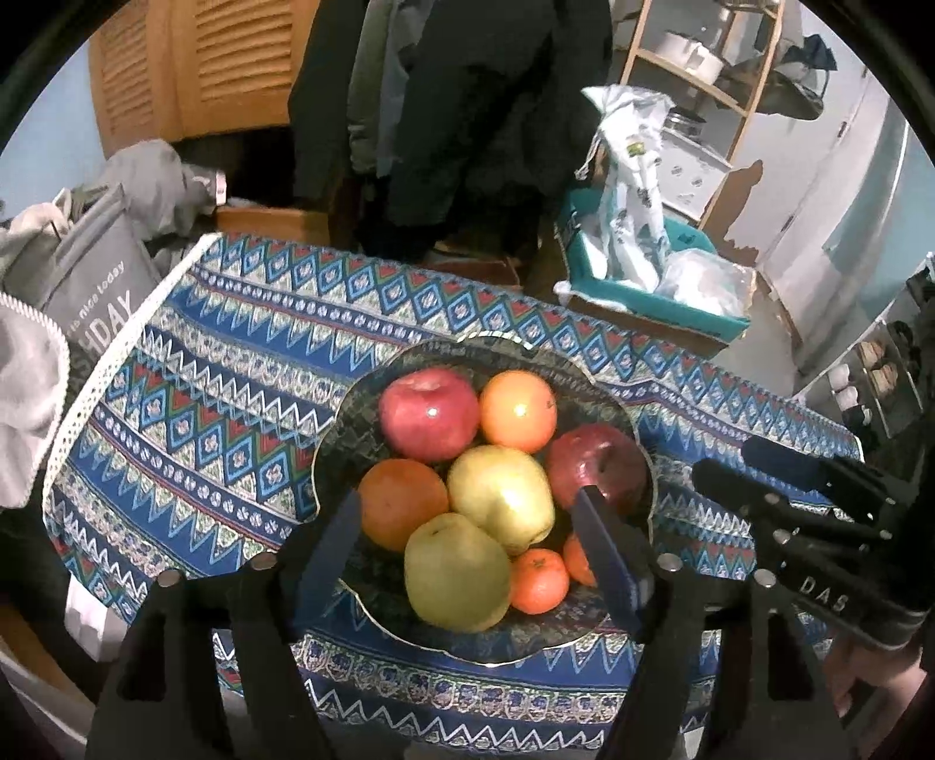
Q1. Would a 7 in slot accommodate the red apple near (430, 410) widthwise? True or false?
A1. True

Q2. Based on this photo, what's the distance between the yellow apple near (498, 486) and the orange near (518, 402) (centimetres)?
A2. Approx. 6.6 cm

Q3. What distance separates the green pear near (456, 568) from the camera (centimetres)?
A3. Approx. 17.5 cm

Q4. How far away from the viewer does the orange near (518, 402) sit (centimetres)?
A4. Approx. 25.7 cm

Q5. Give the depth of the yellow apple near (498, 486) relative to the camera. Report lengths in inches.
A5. Approx. 8.7 in

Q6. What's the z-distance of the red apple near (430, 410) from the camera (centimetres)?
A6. Approx. 23.5 cm

